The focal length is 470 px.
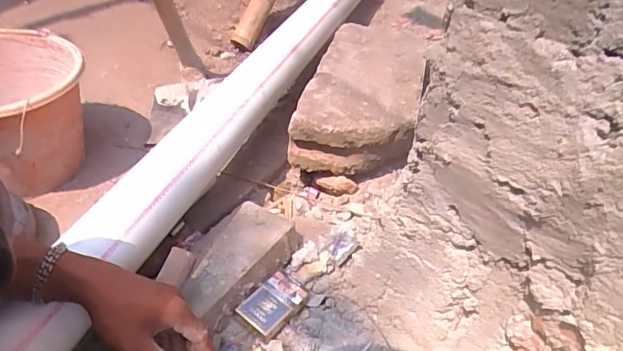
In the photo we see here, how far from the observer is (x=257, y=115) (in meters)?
0.749

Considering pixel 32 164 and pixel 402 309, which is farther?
pixel 32 164

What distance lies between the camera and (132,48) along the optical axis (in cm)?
117.7

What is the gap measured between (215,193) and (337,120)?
0.845 ft

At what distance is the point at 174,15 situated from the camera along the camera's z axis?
2.966 feet

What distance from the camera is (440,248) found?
0.491 meters

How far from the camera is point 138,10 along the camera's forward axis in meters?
1.273

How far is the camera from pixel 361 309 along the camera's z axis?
63.9 cm

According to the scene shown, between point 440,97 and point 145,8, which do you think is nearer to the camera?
point 440,97

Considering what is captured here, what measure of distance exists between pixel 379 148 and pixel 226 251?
0.285 metres

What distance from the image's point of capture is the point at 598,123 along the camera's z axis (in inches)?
12.60

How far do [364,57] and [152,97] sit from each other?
45.0 cm

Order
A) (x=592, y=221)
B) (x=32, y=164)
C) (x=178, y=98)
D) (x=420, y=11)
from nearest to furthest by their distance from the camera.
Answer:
(x=592, y=221), (x=32, y=164), (x=178, y=98), (x=420, y=11)

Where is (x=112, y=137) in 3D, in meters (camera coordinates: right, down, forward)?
(-0.384, -0.073, 0.901)

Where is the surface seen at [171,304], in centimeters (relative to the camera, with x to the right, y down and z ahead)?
(-13.8, 12.7, 46.3)

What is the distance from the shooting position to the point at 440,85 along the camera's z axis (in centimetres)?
39.2

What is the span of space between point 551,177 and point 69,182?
2.433 feet

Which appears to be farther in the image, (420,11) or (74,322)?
(420,11)

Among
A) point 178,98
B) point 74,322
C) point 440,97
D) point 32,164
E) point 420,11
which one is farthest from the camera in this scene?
point 420,11

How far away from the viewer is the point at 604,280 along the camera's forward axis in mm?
368

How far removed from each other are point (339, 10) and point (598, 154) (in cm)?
80.7

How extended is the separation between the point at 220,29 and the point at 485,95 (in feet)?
3.335

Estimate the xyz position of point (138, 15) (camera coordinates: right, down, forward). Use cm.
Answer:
(-46.6, -43.1, 125.6)
